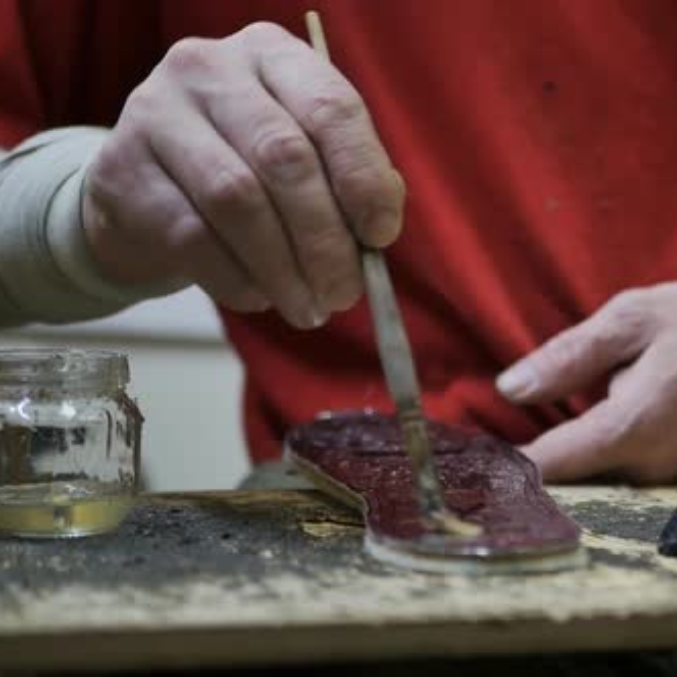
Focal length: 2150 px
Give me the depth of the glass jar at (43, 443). around 96.9 cm
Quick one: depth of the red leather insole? around 100.7 cm
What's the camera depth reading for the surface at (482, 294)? around 126.2 cm
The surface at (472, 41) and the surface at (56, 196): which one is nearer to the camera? the surface at (56, 196)
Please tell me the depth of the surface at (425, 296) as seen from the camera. around 127.5 cm
